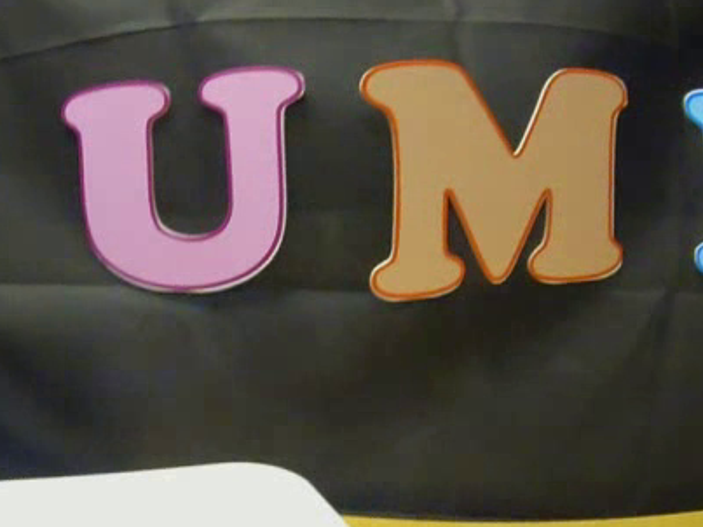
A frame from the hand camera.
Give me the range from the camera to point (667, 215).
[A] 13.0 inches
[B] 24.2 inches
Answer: [B] 24.2 inches
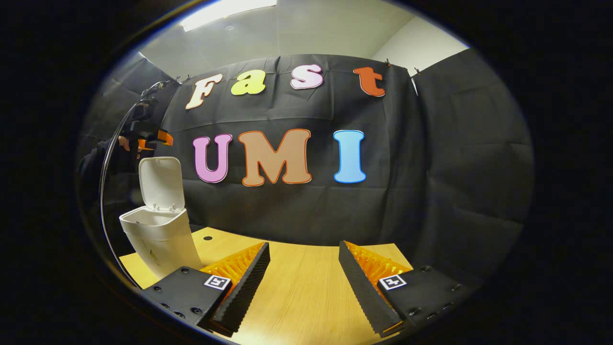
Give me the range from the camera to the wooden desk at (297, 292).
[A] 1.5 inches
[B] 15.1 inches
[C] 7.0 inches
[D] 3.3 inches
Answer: [B] 15.1 inches
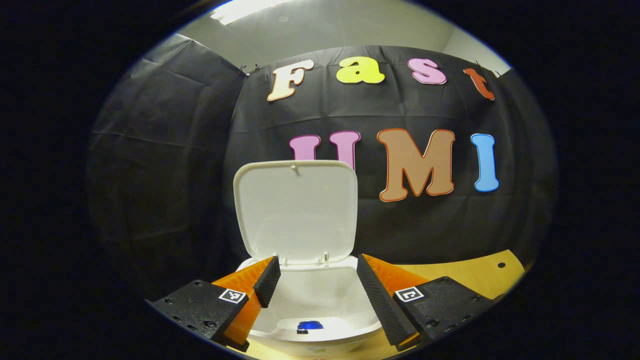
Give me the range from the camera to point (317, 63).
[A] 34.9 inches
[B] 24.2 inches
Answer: [B] 24.2 inches
